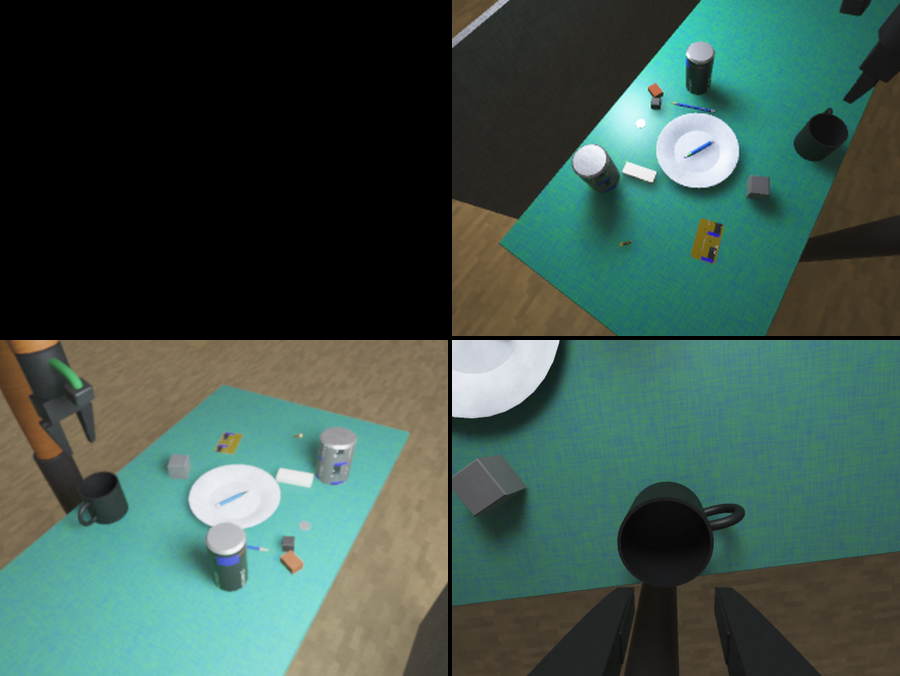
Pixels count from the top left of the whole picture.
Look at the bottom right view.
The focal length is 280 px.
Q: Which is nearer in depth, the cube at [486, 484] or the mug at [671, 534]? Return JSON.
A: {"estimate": "cube"}
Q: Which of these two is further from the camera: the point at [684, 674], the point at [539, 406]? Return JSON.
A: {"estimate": "point at [684, 674]"}
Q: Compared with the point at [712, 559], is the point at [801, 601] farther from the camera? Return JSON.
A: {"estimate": true}
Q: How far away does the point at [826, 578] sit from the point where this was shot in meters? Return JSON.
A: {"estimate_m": 1.256}
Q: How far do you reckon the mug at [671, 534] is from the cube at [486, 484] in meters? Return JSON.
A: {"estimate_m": 0.191}
